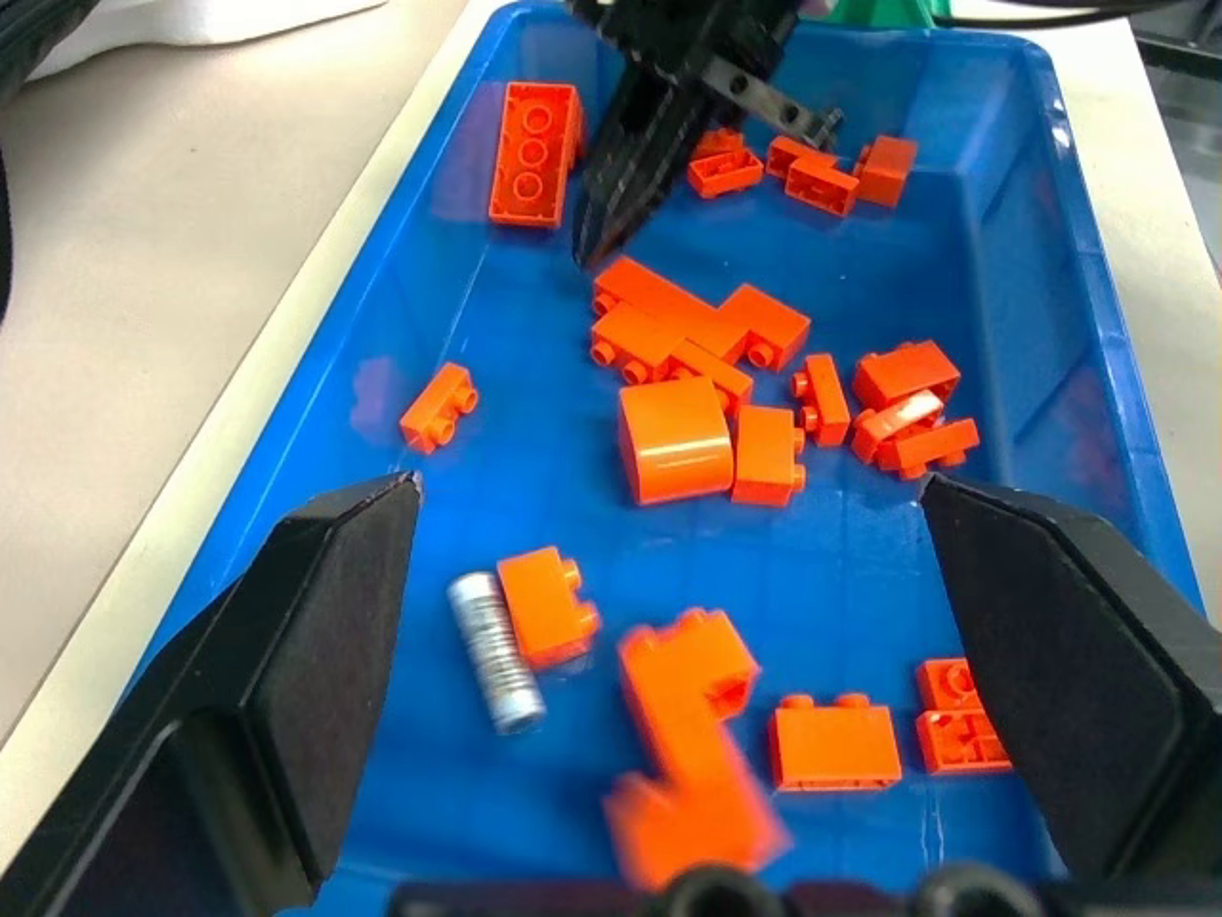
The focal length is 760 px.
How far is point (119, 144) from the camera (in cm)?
36.0
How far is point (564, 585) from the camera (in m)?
0.209
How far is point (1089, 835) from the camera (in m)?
0.069
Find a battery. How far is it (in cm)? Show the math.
Location: (497, 652)
Edge pixels: (464, 574), (523, 727)
Size in the image = sqrt((523 - 464)^2 + (727 - 574)^2) = 164 px
Physical size ≈ 4.5 cm
Distance from the camera = focal length * physical size / size in the image = 760 * 4.5 / 164 = 20.9 cm
